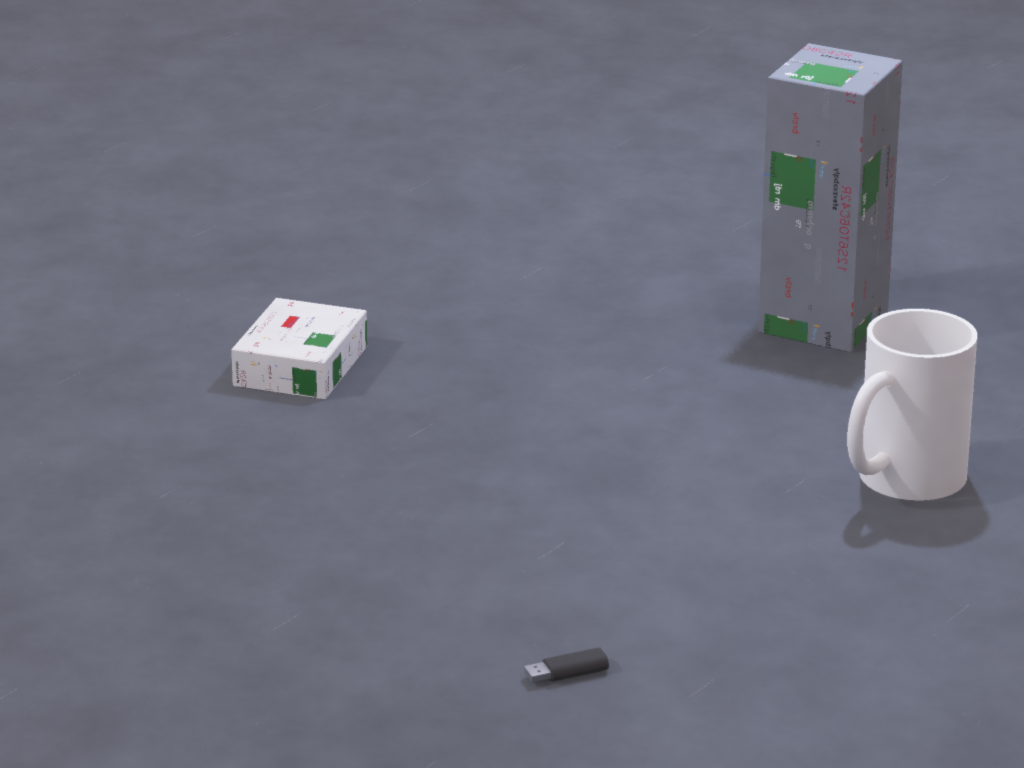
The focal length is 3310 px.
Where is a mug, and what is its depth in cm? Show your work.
Pixel: (915, 405)
Edges: (904, 498), (918, 309)
Apparent size = sqrt((918 - 904)^2 + (498 - 309)^2) = 190 px
Physical size ≈ 12.2 cm
Depth = focal length * physical size / apparent size = 3310 * 12.2 / 190 = 212.5 cm
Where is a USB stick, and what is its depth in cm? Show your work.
Pixel: (568, 665)
Edges: (526, 674), (606, 657)
Apparent size = sqrt((606 - 526)^2 + (674 - 657)^2) = 82 px
Physical size ≈ 4.9 cm
Depth = focal length * physical size / apparent size = 3310 * 4.9 / 82 = 197.8 cm
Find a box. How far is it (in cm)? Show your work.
Pixel: (828, 195)
Edges: (819, 345), (836, 48)
Apparent size = sqrt((836 - 819)^2 + (345 - 48)^2) = 297 px
Physical size ≈ 20.6 cm
Depth = focal length * physical size / apparent size = 3310 * 20.6 / 297 = 229.6 cm
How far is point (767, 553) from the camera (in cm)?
204.4
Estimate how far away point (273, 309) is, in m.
2.28
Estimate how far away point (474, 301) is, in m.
2.36
